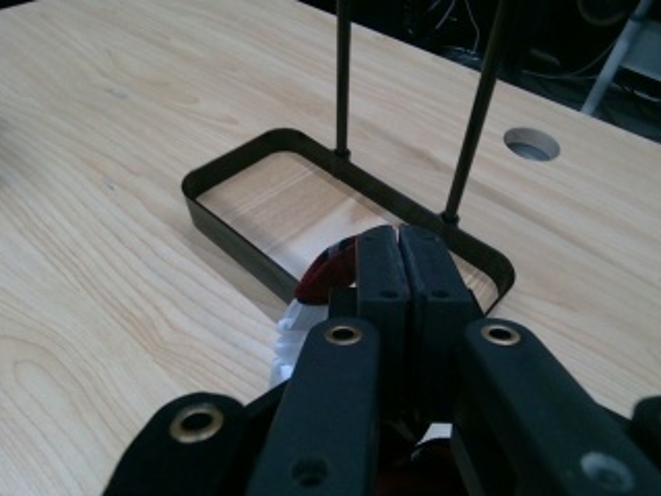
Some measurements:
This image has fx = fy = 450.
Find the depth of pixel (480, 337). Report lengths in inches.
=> 2.8 inches.
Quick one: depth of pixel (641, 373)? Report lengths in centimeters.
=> Somewhere near 24.0 centimeters.
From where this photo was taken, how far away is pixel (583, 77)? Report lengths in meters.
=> I'd say 1.673 meters.
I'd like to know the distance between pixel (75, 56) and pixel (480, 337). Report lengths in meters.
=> Close to 0.511 meters.
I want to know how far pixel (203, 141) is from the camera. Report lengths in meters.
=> Its depth is about 0.369 meters.
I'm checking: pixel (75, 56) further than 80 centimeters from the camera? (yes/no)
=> No.
